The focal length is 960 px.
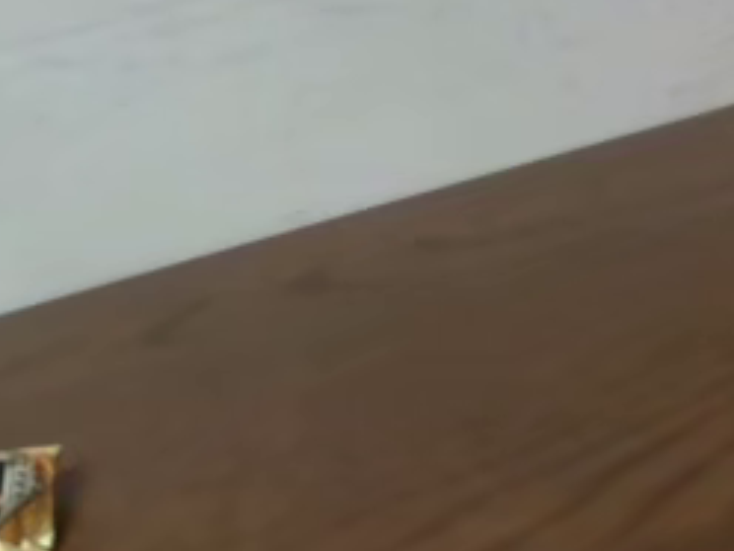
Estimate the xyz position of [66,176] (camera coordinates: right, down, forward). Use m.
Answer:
(-0.181, -0.059, 0.574)

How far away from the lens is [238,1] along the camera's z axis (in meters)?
0.56

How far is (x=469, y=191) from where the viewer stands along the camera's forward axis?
618 mm

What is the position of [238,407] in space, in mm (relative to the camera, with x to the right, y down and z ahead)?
(-61, 62, 445)

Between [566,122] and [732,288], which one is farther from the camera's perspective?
[566,122]

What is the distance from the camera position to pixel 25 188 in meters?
0.57

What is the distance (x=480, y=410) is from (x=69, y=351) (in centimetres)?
24.4

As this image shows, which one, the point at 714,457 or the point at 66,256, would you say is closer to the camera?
the point at 714,457

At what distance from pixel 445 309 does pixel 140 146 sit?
0.22 m

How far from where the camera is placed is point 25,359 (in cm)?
52.8

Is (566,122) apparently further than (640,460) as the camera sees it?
Yes

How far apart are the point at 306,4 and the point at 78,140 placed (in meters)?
0.15

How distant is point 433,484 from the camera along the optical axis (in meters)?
0.37

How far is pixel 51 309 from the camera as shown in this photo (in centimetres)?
57.7

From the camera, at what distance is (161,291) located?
1.868 feet

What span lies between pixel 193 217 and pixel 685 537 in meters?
0.37

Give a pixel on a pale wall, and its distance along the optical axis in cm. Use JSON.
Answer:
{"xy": [113, 10], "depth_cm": 54.3}

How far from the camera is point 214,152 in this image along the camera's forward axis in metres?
0.59
